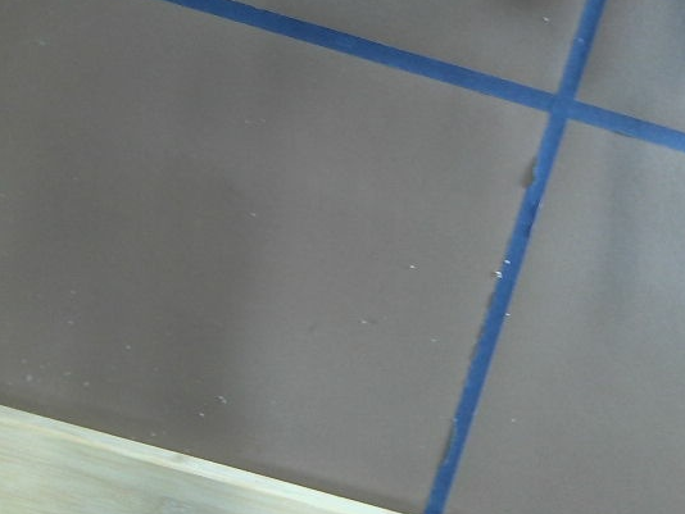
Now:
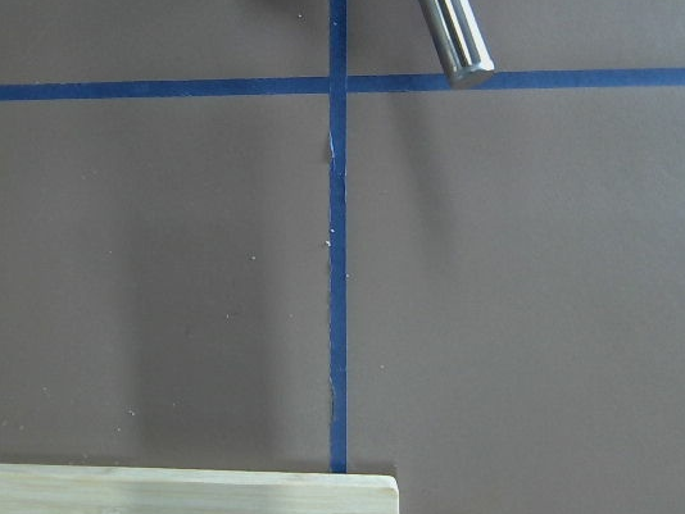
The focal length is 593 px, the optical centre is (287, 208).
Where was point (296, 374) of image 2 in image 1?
[420, 406]
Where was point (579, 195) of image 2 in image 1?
out of view
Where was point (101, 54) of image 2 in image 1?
out of view
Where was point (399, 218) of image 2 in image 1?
[581, 269]
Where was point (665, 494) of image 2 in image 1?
out of view
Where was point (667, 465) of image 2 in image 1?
out of view
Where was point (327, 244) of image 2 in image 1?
[497, 274]
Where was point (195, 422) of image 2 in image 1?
[292, 428]
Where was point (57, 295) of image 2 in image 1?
[174, 245]
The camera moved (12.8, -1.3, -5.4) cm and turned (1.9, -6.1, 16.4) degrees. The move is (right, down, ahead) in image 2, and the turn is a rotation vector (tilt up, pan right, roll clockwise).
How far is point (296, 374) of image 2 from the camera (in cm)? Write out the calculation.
Match in image 1: (420, 406)
Lens distortion: small
With the camera's turn undone = (420, 406) rotated by (-1.9, 6.1, -16.4) degrees = (546, 378)
Parallax in x = 546 - 296 = 250 px
Pixels from centre = 546 - 287 = 259 px
Depth = (focal length * move right - pixels from centre * move ahead) / parallax = (593 * 12.8 - 259 * (-5.4)) / 250 = (7590.4 - (-1398.6)) / 250 = 8989 / 250 = 36.0 cm
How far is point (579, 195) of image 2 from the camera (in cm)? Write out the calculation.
Match in image 1: out of view, so can't triangulate
Estimated depth ≈ 34.3 cm
